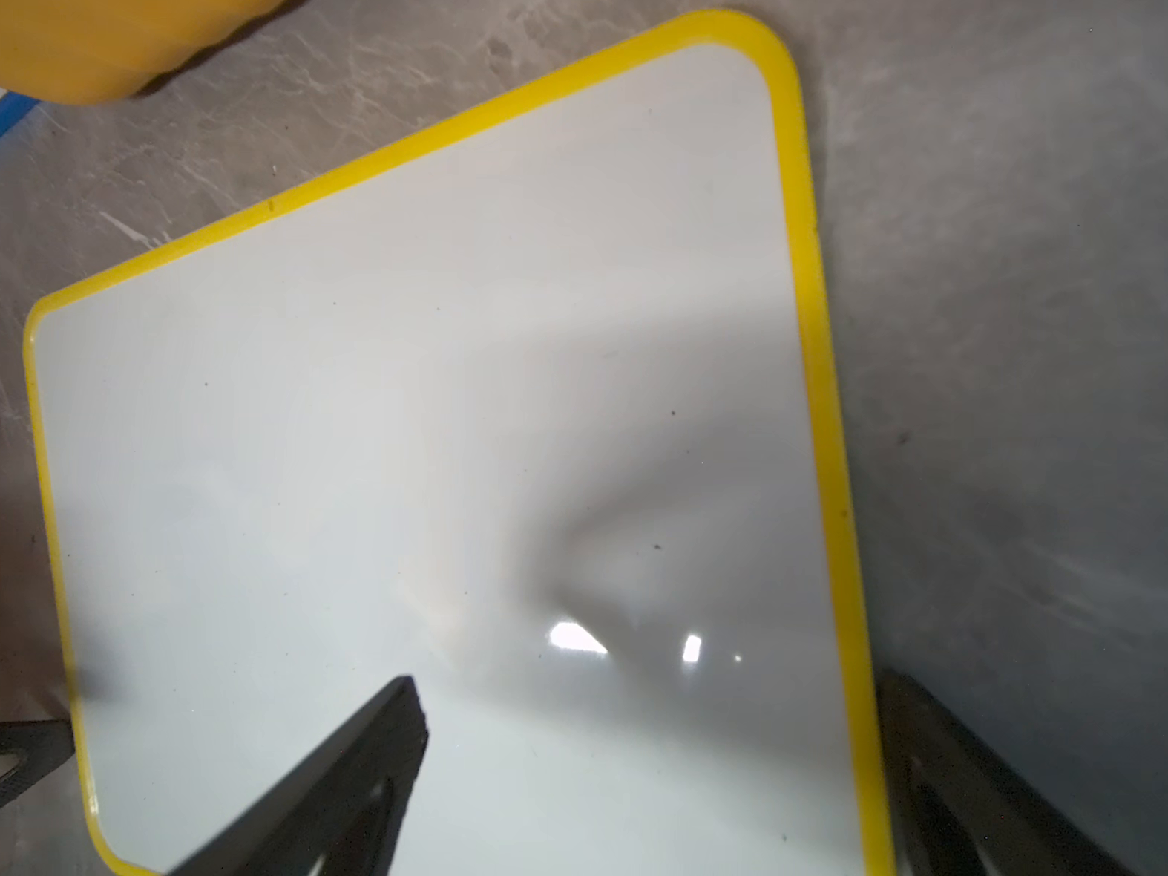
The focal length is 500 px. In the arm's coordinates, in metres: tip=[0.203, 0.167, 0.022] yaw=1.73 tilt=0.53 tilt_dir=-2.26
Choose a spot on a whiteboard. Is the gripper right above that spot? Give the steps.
Whiteboard: pixel (435, 425)
Spot straight below the gripper: (681, 662)
Error right in the picture ≈ -0.067 m
Error up in the picture ≈ 0.047 m
Picture right, in the arm's axes = (cos(yaw), sin(yaw)) = (cos(1.73), sin(1.73)) = (-0.159, 0.987)
Picture up, in the arm's axes = (-sin(yaw), cos(yaw)) = (-0.987, -0.159)
Move = error right × picture right + error up × picture up = -0.067 × (-0.159, 0.987) + 0.047 × (-0.987, -0.159) = (-0.036, -0.074) m
New position = tip + move = (0.203, 0.167) + (-0.036, -0.074) = (0.167, 0.093) m
Length of the move = √((-0.036)² + (-0.074)²) = 0.082 m
Lined up (within 0.02 m)? 0.082 ≥ 0.02, so no
